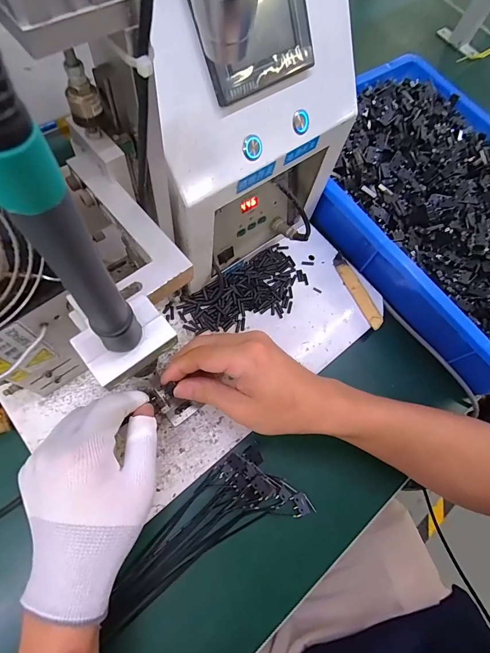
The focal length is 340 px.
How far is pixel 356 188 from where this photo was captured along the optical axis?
40.5cm

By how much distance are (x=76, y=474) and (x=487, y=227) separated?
1.606 ft

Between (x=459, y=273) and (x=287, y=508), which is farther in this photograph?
(x=459, y=273)

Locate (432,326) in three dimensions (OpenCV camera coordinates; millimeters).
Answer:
(207, 0, 376)

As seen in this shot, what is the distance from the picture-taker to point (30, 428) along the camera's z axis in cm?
31.9

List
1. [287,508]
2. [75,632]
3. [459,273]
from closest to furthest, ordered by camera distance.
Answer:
[75,632] < [287,508] < [459,273]

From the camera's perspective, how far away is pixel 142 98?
0.166 meters

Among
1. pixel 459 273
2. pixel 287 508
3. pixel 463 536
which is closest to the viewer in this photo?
pixel 287 508

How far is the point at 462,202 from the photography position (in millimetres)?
414

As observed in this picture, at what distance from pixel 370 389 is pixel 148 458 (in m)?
0.280

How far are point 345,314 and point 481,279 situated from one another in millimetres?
151

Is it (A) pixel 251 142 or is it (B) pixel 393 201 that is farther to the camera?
(B) pixel 393 201

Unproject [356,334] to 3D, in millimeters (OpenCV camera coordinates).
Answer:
(128, 10, 392)

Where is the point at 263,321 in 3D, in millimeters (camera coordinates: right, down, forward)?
(21, -6, 384)

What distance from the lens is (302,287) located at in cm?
40.5

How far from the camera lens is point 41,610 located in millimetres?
216

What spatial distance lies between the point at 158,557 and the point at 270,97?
1.282 feet

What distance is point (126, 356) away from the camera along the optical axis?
0.153m

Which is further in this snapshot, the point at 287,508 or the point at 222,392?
the point at 287,508

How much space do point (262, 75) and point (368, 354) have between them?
31.2 cm

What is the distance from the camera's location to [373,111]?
441 mm

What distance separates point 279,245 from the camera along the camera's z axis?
42.2 centimetres

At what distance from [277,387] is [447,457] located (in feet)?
0.551
